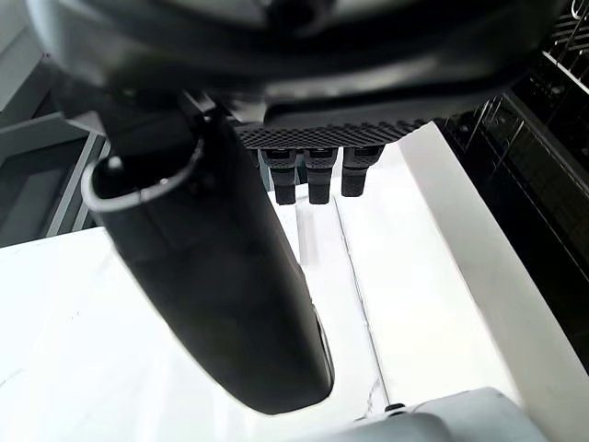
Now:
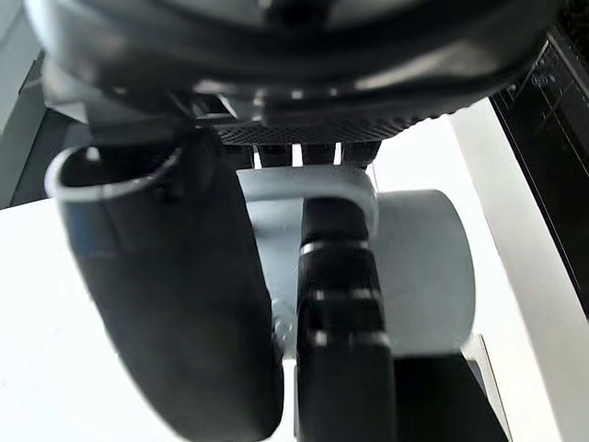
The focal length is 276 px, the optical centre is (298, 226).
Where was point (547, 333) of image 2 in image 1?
[546, 421]
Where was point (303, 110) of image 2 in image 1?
on the gripper
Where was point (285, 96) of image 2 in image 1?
on the gripper
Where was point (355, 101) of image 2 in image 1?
on the gripper
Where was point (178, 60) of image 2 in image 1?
on the gripper
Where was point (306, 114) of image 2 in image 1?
on the gripper
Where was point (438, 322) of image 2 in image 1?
out of view
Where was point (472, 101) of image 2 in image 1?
on the gripper
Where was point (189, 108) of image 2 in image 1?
on the gripper
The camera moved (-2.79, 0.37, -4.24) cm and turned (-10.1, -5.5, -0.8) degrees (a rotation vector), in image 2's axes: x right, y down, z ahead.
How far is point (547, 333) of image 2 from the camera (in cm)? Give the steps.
In image 1: (546, 421)
Lens distortion: too large to triangulate
Estimated depth ≈ 17.2 cm
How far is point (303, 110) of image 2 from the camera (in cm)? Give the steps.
In image 1: it moves with the camera, so can't triangulate
Estimated depth ≈ 5.6 cm
